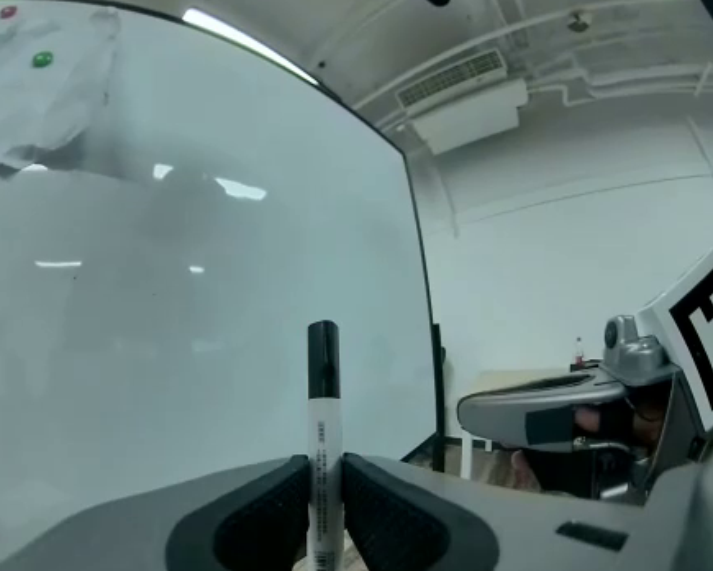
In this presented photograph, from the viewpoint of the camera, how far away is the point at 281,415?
0.291 m

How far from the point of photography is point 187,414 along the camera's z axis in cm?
20.4

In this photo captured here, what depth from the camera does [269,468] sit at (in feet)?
0.254

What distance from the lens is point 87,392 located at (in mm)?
136

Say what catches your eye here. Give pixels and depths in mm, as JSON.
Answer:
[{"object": "whiteboard marker", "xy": [322, 471], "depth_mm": 95}]

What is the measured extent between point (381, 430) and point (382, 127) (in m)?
2.707

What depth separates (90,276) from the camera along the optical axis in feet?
0.544

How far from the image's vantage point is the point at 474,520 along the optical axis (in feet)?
0.147

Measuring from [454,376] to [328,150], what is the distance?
2311 mm

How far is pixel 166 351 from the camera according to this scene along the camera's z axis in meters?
0.207

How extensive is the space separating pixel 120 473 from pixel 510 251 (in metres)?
2.639

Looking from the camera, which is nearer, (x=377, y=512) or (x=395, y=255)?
(x=377, y=512)

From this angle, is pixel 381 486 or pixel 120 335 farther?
pixel 120 335

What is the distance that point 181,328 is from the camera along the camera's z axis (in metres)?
0.226

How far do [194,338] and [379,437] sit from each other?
0.395 m

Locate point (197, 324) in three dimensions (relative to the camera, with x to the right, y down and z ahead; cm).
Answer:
(-17.8, 3.9, 24.2)

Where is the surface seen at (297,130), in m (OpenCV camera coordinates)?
(-0.104, -0.305, 0.449)

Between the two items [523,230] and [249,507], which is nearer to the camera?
[249,507]
